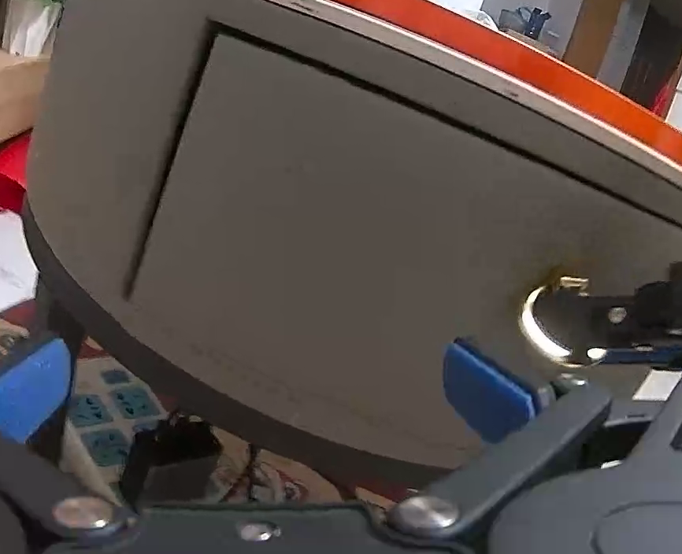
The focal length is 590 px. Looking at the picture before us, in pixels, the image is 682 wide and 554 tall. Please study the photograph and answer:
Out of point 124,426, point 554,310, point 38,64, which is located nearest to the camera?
point 554,310

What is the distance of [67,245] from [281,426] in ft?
0.443

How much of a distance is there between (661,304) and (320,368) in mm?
131

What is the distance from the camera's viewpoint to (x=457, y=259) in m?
0.213

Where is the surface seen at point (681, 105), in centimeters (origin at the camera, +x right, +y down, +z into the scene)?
(184.3, -82.3, 264.9)

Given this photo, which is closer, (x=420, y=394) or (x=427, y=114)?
(x=427, y=114)

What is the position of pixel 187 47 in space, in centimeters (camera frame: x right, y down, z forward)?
(-5.8, -8.8, 20.9)

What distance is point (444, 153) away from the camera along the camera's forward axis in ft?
0.652

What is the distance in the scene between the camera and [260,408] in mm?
246

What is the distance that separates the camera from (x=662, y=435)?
0.081m

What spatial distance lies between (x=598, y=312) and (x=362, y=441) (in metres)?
0.112

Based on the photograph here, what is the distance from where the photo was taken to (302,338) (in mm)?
231

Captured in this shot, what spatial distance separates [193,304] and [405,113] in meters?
0.115

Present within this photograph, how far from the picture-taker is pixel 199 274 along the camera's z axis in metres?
0.232

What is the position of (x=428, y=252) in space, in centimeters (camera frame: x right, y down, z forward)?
(3.2, -0.8, 21.3)

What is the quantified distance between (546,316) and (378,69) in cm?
11.1

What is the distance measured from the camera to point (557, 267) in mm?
216

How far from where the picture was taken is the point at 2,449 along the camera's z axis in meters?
0.069

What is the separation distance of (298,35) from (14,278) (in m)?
1.365

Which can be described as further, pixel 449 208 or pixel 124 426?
pixel 124 426

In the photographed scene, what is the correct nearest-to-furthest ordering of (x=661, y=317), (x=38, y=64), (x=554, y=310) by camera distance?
(x=661, y=317), (x=554, y=310), (x=38, y=64)

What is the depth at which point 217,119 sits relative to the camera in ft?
0.693

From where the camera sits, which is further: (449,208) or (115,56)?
(115,56)
